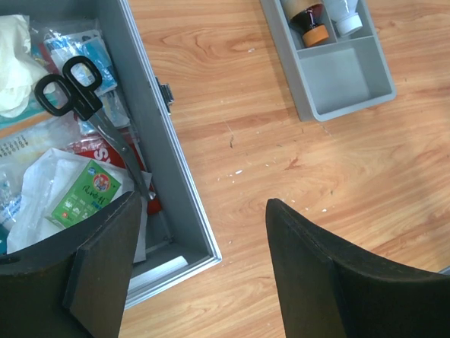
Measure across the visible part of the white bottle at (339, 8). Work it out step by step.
Actual span: about 3.9 cm
Edges: (328, 13), (357, 2)
Span in pixels = sqrt((357 - 328)^2 + (13 - 2)^2) = 31 px
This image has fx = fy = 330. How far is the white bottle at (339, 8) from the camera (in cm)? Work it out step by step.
Distance from the camera = focal length * actual span / span in pixels = 330 * 3.9 / 31 = 41.5 cm
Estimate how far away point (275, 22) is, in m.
0.396
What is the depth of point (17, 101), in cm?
25.5
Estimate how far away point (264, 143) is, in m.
0.393
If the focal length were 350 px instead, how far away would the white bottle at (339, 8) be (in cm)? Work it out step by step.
Distance from the camera = focal length * actual span / span in pixels = 350 * 3.9 / 31 = 44.0 cm
